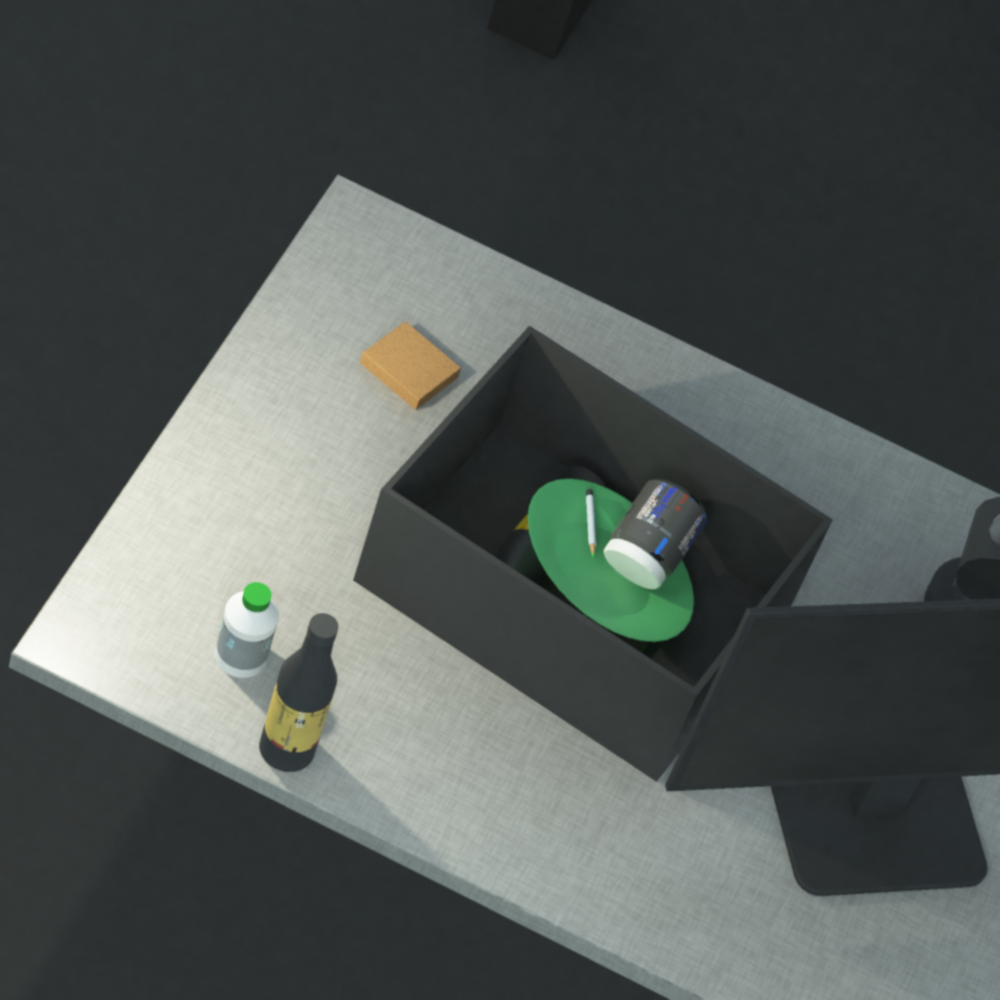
<question>Depth to the bottle at (247, 631), please.</question>
<answer>Around 12.2 feet</answer>
<question>I'd like the distance from the camera to the point at (929, 593).</question>
<answer>Around 13.2 feet</answer>
<question>Depth of the pen at (591, 520) from the viewer?</question>
<answer>Around 12.8 feet</answer>
<question>Give an estimate of the distance between the pen at (591, 520) and the jar at (655, 533).</question>
<answer>Around 0.3 feet</answer>
